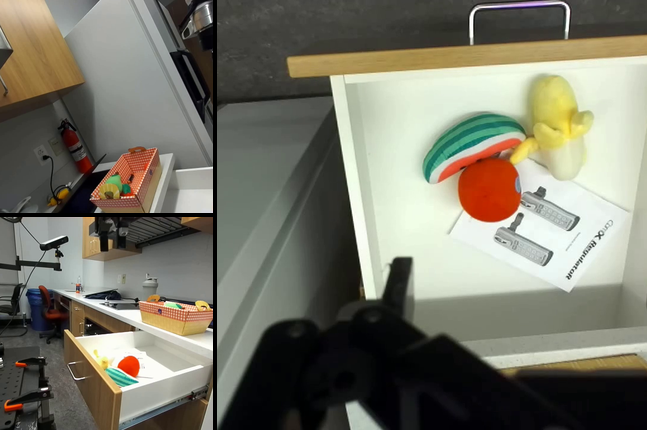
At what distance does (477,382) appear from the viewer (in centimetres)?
8.5

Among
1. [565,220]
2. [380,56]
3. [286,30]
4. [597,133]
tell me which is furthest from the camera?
[286,30]

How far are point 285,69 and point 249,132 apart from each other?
1.271 feet

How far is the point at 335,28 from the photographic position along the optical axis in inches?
44.25

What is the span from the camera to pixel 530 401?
0.251 feet

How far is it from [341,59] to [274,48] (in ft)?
2.87

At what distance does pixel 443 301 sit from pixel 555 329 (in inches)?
7.64

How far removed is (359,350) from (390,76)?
0.36 m

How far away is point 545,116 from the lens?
1.668 feet

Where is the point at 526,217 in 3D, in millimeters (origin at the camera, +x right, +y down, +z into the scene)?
(133, 3, 614)

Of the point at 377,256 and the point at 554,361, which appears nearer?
the point at 554,361

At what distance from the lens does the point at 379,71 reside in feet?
1.33

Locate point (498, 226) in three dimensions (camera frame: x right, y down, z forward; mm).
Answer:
(95, 17, 620)

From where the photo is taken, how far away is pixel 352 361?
11.4 centimetres

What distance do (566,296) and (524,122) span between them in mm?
293

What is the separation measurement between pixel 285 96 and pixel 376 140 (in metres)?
0.78

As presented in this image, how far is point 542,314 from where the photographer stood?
69.8 centimetres

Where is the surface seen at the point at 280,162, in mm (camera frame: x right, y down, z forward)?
(-237, -82, 699)

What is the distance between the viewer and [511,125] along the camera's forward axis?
1.714ft

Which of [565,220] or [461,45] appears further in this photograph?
[565,220]

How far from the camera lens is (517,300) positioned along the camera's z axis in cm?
68.4

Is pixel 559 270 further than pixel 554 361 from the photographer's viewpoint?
Yes

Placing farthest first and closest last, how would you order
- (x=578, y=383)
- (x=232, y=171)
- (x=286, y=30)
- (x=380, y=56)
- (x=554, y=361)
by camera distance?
(x=286, y=30), (x=232, y=171), (x=554, y=361), (x=380, y=56), (x=578, y=383)
